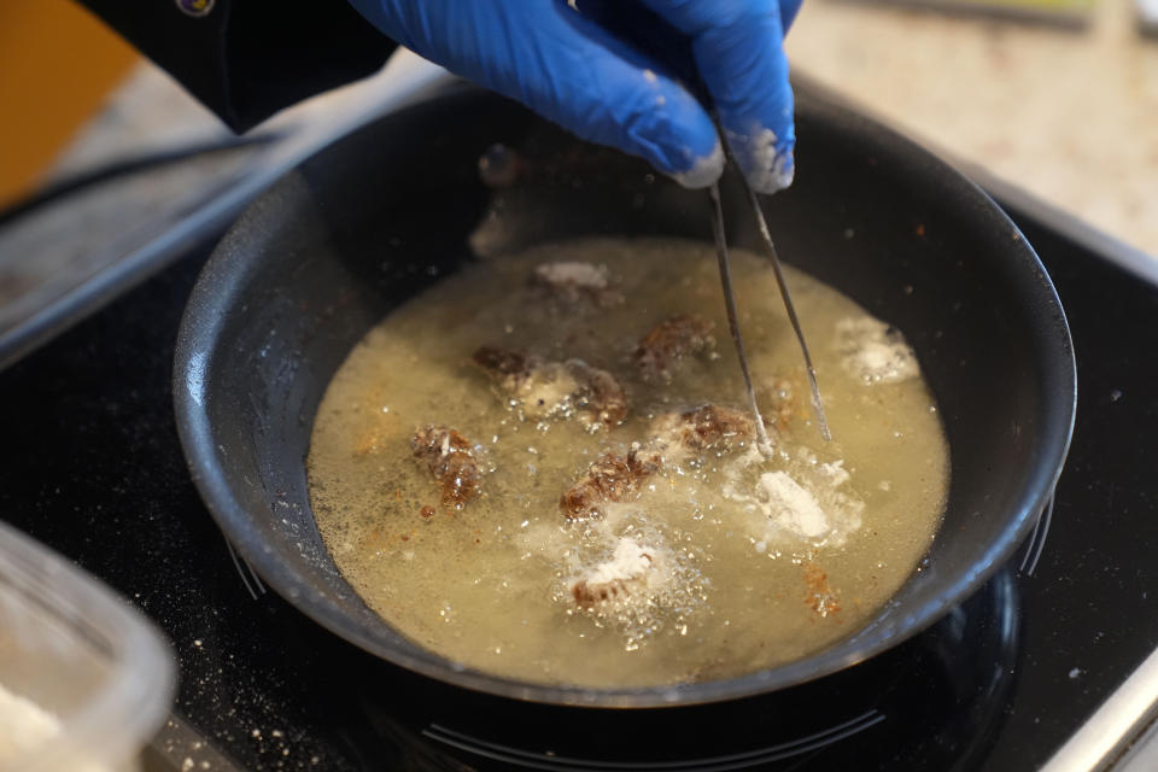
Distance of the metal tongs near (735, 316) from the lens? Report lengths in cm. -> It's about 51.9 cm away.
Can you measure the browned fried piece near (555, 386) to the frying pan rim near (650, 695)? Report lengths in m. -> Straight line: 0.152 m.
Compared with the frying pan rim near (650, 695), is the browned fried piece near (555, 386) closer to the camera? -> No.
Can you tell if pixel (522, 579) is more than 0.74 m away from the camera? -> No.
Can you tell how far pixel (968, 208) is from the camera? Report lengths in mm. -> About 503 mm from the camera.
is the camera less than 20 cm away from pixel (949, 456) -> No.
